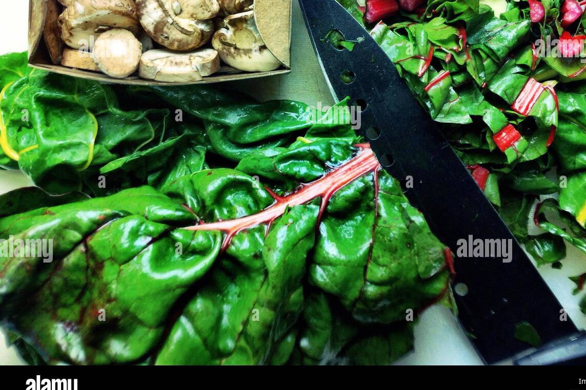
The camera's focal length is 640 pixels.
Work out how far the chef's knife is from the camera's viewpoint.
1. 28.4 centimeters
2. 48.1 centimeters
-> 1
